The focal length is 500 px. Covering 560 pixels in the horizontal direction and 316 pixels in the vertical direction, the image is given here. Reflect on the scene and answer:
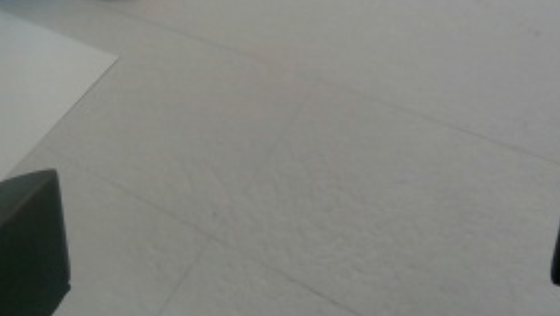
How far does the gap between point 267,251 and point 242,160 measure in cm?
4.4

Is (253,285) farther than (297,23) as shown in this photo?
No

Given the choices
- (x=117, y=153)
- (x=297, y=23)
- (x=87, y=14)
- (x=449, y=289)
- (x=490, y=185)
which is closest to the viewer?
(x=449, y=289)

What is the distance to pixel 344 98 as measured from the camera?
229mm

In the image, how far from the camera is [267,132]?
0.22 meters

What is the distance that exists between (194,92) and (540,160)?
15.5 centimetres

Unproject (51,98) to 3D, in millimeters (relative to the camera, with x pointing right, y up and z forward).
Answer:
(-117, 30, 248)

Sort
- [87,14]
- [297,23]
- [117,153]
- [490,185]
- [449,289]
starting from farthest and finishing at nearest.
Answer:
[87,14], [297,23], [117,153], [490,185], [449,289]

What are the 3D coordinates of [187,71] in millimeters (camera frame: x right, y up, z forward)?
(-47, 44, 249)

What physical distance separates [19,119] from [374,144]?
6.84 inches

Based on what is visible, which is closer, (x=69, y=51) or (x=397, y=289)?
(x=397, y=289)

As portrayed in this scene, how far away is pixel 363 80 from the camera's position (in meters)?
0.23

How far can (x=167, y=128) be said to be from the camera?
9.04 inches

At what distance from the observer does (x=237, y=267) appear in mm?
189

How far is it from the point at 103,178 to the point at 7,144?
0.06 meters

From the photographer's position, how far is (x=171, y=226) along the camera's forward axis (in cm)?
20.1

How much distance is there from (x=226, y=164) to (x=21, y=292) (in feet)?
0.47

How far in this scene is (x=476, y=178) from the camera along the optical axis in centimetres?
20.0

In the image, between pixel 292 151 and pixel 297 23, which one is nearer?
pixel 292 151

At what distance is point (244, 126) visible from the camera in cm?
22.6

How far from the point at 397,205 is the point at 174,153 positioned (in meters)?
0.10

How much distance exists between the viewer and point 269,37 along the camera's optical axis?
256mm

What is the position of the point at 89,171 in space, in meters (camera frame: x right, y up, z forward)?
(-0.086, -0.006, 0.220)
